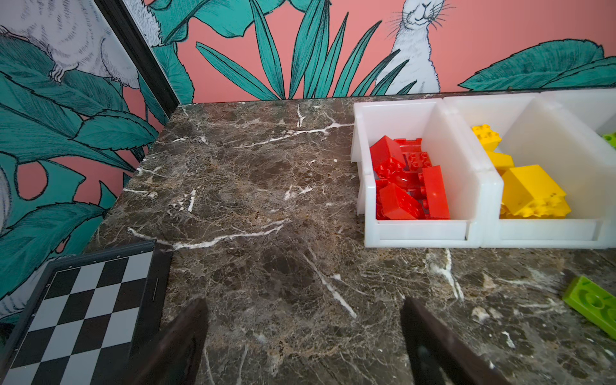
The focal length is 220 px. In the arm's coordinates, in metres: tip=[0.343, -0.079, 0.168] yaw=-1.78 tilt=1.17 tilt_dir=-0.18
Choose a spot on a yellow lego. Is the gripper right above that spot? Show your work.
Yellow lego: pixel (488, 138)
Spot straight below the gripper: (310, 349)
Gap right in the image ≈ 0.255 m
Gap up in the image ≈ 0.215 m
Image right, in the arm's axes = (cos(yaw), sin(yaw)) = (cos(-1.78), sin(-1.78)) = (-0.208, -0.978)
Image up, in the arm's axes = (-sin(yaw), cos(yaw)) = (0.978, -0.208)
Move = gap right × image right + gap up × image up = 0.255 × (-0.208, -0.978) + 0.215 × (0.978, -0.208) = (0.157, -0.294) m
Target = tip + move = (0.343, -0.079) + (0.157, -0.294) = (0.500, -0.373) m
Length of the move = √(0.157² + (-0.294)²) = 0.333 m
Lined up (within 0.02 m)? 0.333 ≥ 0.02, so no
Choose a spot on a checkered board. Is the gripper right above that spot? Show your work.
Checkered board: pixel (75, 344)
Spot straight below the gripper: (310, 349)
Gap right in the image ≈ -0.218 m
Gap up in the image ≈ 0.004 m
Image right, in the arm's axes = (cos(yaw), sin(yaw)) = (cos(-1.78), sin(-1.78)) = (-0.208, -0.978)
Image up, in the arm's axes = (-sin(yaw), cos(yaw)) = (0.978, -0.208)
Move = gap right × image right + gap up × image up = -0.218 × (-0.208, -0.978) + 0.004 × (0.978, -0.208) = (0.049, 0.212) m
Target = tip + move = (0.343, -0.079) + (0.049, 0.212) = (0.392, 0.133) m
Length of the move = √(0.049² + 0.212²) = 0.218 m
Lined up (within 0.02 m)? 0.218 ≥ 0.02, so no
